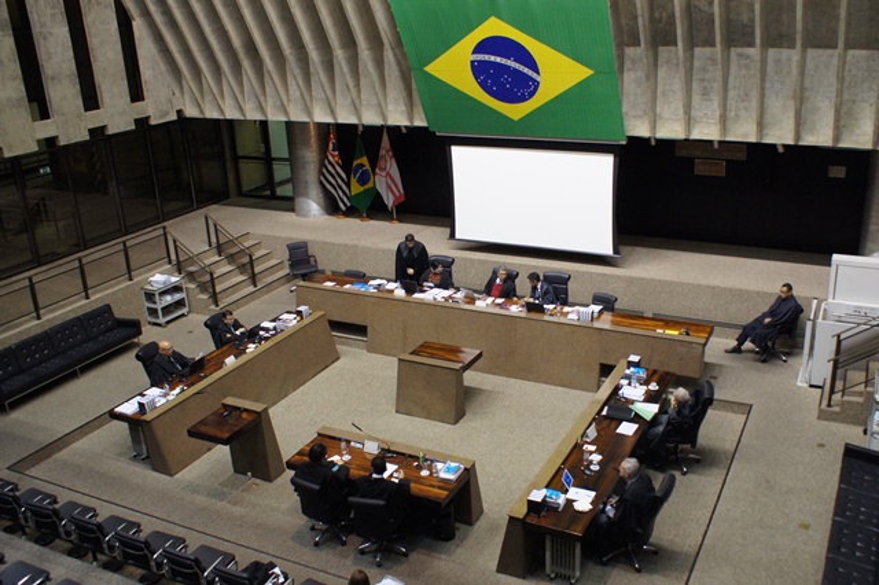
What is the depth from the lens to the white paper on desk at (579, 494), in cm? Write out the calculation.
Opposite edges: (566, 493), (595, 496)
Actual size across the line of sight ~ 27.9 cm
Apparent size = sqrt((595 - 566)**2 + (496 - 493)**2) = 29 px
Focal length ~ 870 px
Distance from the camera = focal length * actual size / apparent size = 870 * 27.9 / 29 = 837.0 cm
